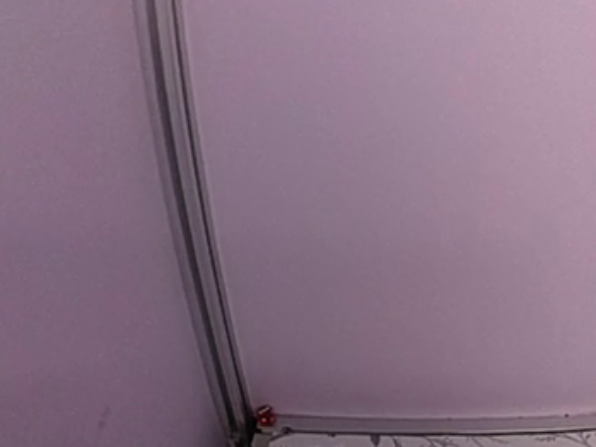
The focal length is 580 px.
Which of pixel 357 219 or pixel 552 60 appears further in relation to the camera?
pixel 357 219

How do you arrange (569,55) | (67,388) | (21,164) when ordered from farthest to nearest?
(569,55) → (67,388) → (21,164)

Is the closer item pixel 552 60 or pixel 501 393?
pixel 552 60

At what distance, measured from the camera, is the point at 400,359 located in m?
0.583

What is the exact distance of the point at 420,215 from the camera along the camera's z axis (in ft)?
1.679

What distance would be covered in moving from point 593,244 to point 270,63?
0.334m

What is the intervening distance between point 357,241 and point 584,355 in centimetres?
26.7

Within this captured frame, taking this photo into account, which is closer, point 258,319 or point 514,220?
point 514,220

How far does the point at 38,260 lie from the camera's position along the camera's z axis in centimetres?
34.4

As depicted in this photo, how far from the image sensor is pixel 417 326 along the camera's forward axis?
1.841 ft

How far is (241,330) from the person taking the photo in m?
0.605

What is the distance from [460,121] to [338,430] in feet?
1.140

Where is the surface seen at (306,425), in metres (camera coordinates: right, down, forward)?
(0.006, 0.221, 0.612)

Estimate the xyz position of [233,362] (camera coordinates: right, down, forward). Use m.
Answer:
(-0.072, 0.148, 0.613)

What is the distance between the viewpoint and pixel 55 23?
0.351 m

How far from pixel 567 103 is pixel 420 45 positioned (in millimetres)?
133

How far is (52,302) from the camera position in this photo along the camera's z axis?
35.6cm

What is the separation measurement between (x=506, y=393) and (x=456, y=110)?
312 millimetres

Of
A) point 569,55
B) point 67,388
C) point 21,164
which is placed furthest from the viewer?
point 569,55

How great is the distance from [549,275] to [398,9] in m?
0.281

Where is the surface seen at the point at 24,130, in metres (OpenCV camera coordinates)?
(-0.168, -0.057, 0.328)

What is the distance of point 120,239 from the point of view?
1.461 ft

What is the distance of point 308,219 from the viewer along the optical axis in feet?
1.759
